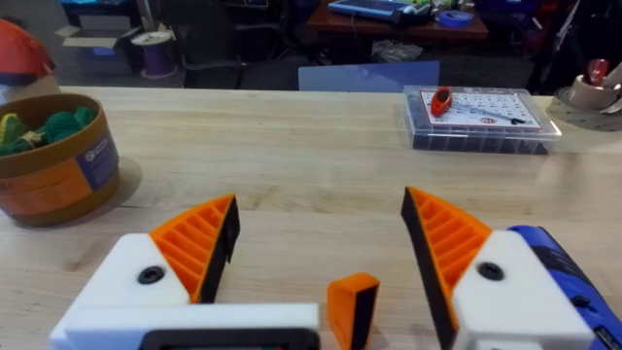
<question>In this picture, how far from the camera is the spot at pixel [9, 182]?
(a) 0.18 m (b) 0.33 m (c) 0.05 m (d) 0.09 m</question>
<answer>(b) 0.33 m</answer>
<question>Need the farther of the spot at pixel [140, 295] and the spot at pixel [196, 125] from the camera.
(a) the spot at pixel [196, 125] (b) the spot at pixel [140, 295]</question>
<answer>(a) the spot at pixel [196, 125]</answer>
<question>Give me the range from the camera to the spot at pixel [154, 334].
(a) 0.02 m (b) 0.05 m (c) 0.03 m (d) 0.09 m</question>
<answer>(d) 0.09 m</answer>
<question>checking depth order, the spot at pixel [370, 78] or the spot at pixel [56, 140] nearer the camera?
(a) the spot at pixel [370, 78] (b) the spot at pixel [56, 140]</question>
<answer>(b) the spot at pixel [56, 140]</answer>
